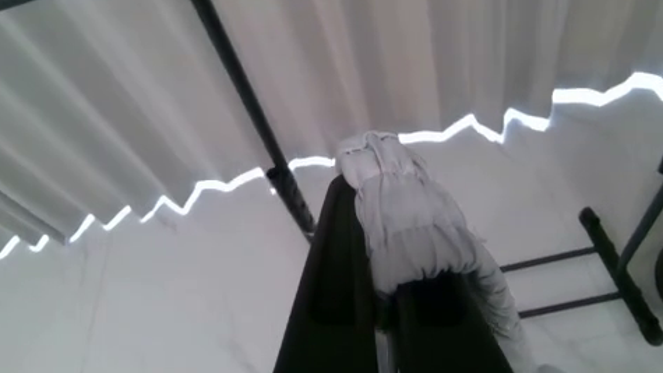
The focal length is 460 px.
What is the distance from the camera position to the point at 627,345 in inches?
45.30

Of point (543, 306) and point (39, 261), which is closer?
point (543, 306)

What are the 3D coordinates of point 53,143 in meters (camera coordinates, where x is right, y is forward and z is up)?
(-0.911, 1.472, 0.142)

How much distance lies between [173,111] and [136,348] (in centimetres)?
78.7

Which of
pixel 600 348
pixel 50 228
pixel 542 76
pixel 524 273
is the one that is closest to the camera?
pixel 600 348

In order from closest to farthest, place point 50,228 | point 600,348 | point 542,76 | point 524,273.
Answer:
point 600,348 < point 524,273 < point 542,76 < point 50,228

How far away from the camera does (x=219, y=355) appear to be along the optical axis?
1.384 metres

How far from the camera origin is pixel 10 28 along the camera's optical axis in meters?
1.159

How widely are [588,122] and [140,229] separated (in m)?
1.705

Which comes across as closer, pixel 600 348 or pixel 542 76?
pixel 600 348

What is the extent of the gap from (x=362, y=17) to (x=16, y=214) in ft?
4.732

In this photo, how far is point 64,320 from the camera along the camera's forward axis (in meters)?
1.587

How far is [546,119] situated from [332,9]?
34.95 inches

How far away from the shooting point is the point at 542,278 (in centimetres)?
130.2

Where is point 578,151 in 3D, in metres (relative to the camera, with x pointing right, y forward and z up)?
(0.834, 1.531, 0.117)

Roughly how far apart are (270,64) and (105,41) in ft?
1.507

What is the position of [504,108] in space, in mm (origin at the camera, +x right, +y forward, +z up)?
(601, 1579, 271)

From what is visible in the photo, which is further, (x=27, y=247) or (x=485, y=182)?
(x=27, y=247)

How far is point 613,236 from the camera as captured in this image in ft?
4.349

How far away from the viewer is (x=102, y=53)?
1275 mm

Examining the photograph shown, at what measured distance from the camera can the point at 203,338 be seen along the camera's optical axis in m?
1.433

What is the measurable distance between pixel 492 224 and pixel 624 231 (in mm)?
369

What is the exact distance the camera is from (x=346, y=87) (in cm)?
148.4
